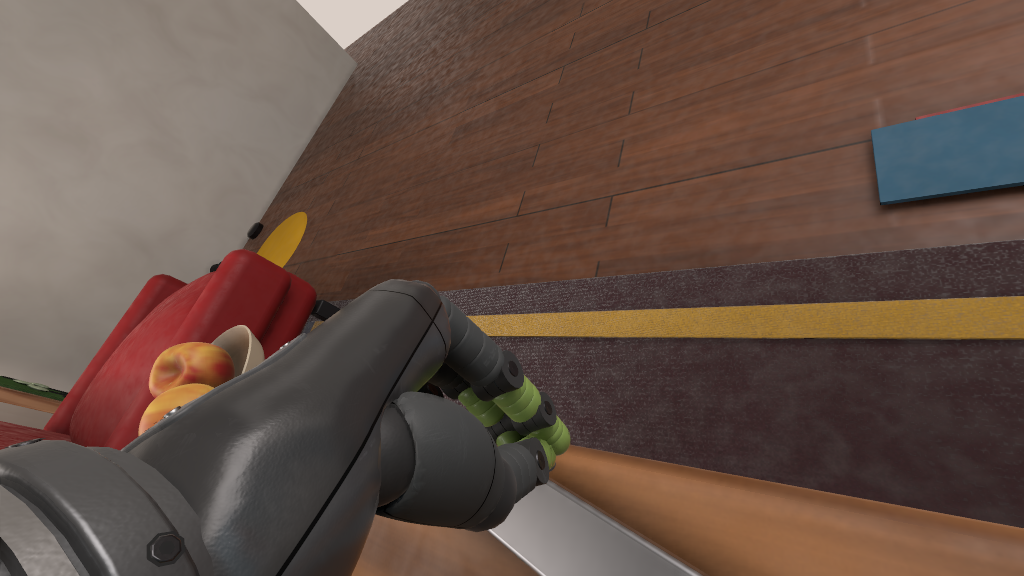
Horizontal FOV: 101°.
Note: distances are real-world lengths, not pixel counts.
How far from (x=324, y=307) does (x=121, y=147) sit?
2.761 meters

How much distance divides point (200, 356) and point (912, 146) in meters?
1.381

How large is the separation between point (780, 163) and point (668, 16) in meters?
1.022

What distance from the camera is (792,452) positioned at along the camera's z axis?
2.645 ft

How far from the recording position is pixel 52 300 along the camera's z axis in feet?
9.439

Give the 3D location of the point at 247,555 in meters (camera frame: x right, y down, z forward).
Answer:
(-0.037, 0.038, 0.060)

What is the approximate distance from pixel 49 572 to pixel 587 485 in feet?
0.704

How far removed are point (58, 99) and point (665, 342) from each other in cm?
424.4

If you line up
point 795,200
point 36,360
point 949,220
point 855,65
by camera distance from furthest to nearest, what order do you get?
point 36,360, point 855,65, point 795,200, point 949,220

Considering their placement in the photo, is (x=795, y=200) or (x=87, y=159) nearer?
(x=795, y=200)

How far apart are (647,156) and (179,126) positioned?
387.3 cm

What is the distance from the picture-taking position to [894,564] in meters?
0.150

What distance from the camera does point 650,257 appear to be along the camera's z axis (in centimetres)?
123.4

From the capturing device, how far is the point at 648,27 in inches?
71.90

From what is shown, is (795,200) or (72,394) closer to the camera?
(795,200)

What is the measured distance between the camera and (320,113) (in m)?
4.459

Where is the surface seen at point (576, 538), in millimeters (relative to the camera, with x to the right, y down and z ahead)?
(30, 118, 201)

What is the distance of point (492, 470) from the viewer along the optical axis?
4.40 inches

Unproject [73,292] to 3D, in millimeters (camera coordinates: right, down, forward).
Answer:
(-3024, 31, 2957)

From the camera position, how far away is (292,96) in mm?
4240

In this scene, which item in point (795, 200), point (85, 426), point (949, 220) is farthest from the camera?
point (85, 426)

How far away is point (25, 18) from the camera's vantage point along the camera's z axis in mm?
2866

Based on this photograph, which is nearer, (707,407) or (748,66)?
(707,407)
